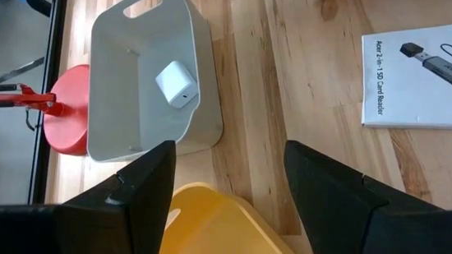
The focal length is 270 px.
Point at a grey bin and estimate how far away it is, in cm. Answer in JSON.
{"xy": [123, 49], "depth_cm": 38.7}
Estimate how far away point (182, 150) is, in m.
0.292
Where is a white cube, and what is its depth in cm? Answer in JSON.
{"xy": [175, 85], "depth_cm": 32.6}
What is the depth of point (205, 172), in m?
0.310
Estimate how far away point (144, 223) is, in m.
0.071
